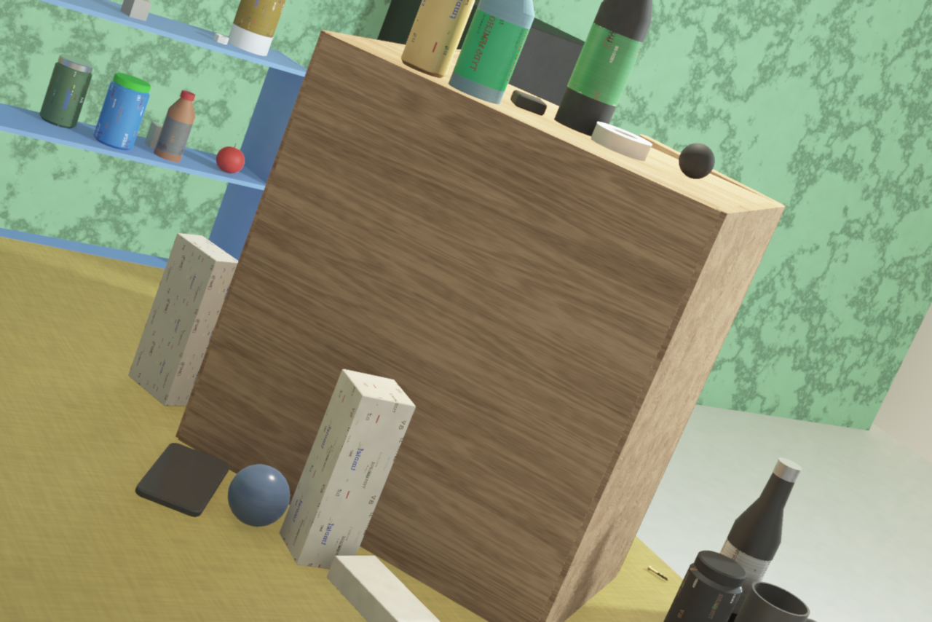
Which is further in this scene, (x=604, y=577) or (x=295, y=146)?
(x=604, y=577)

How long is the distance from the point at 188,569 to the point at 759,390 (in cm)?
500.1

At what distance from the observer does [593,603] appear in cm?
172.4

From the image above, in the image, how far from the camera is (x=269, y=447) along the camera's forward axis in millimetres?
1663

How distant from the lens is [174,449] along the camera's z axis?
5.448ft

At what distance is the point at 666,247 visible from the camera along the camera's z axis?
145.8 cm

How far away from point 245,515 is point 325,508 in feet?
0.307

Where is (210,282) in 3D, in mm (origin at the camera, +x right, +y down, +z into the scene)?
(-307, -35, 1750)

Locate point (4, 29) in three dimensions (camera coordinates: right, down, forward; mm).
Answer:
(-1219, -744, 3847)

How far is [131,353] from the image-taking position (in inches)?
75.26

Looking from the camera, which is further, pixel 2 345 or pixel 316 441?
pixel 2 345

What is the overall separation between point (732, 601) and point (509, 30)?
27.49 inches

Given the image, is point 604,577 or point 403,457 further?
point 604,577

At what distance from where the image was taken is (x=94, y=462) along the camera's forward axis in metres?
1.571

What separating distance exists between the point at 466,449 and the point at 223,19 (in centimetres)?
286.8

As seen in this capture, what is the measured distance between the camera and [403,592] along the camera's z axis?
1498 millimetres

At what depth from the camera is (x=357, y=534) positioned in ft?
5.059

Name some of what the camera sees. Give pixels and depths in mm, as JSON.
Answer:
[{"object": "ball", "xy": [696, 161], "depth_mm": 1583}, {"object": "box", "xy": [182, 319], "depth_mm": 1774}]
